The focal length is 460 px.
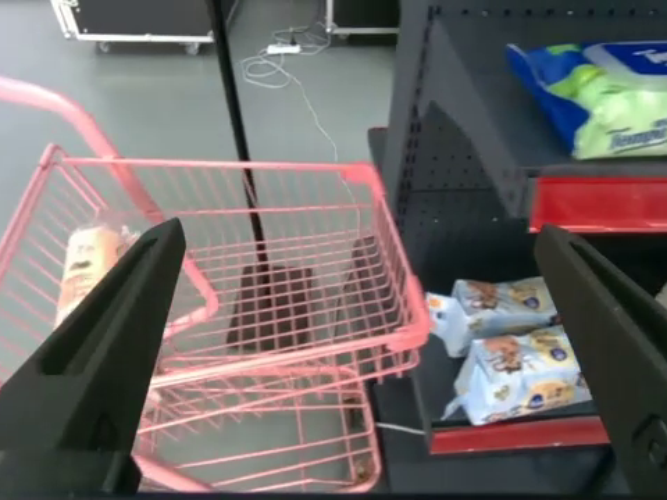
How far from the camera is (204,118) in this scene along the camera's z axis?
217.9 cm

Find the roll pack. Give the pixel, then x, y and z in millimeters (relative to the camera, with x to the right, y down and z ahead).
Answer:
[93,264], at (-295, 18, 558)

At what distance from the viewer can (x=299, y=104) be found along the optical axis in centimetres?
228.0

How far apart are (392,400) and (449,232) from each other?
468mm

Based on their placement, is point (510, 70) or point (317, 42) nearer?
point (510, 70)

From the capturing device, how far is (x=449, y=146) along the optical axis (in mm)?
659

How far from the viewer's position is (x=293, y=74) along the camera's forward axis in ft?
8.087

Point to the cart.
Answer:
(232, 278)

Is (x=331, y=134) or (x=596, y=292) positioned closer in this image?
(x=596, y=292)

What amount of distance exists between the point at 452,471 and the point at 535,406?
18.39 inches

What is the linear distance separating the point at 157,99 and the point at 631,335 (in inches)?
98.74

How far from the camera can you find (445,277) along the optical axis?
83.2 centimetres

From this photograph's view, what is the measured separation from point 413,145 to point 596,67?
1.083 ft

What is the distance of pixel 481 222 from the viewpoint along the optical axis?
77.8cm

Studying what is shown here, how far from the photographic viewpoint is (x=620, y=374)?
0.089 m

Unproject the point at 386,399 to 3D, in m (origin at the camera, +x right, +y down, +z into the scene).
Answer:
(0.125, 0.348, 1.061)

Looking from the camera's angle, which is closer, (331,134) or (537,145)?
(537,145)

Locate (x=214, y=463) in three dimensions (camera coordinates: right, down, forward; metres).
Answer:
(-0.279, 0.501, 1.060)

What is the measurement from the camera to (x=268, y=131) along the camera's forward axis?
2.125 metres
